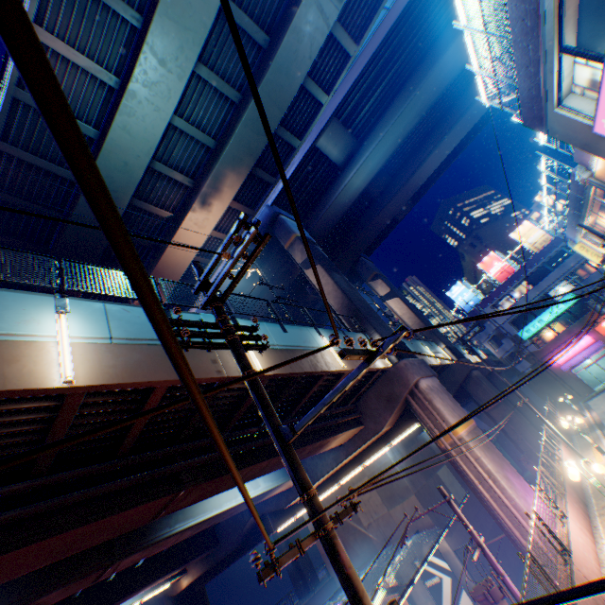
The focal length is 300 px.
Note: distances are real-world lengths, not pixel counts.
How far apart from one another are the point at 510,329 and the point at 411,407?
32.9 metres

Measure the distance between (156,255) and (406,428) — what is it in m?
19.8

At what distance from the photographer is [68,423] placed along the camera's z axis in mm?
6492

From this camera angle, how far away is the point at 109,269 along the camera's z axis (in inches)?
340

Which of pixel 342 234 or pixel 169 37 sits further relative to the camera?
pixel 342 234

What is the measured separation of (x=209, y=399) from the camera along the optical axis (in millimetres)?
8977

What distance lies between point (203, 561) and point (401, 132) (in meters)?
38.8

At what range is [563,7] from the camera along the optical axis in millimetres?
8000

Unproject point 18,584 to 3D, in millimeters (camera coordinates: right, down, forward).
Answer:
(-8752, 8694, 9320)

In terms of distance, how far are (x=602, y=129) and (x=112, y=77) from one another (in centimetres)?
1985

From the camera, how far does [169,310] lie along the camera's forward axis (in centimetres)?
909

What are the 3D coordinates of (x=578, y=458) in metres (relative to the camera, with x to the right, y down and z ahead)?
(16.95, 9.62, 18.61)

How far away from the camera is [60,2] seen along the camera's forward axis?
40.3 feet

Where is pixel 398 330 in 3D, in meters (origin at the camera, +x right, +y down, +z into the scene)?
(1.04, 0.30, 3.27)

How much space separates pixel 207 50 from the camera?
15.4 meters

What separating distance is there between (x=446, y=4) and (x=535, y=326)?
36.1 metres

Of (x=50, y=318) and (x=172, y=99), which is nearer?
(x=50, y=318)

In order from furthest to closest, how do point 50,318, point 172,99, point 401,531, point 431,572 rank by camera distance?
1. point 401,531
2. point 431,572
3. point 172,99
4. point 50,318

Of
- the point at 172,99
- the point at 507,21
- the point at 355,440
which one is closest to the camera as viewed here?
the point at 507,21

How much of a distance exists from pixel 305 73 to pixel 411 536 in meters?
32.5

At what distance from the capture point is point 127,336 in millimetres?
7484

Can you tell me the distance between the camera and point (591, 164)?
1719cm

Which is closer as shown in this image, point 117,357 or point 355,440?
point 117,357
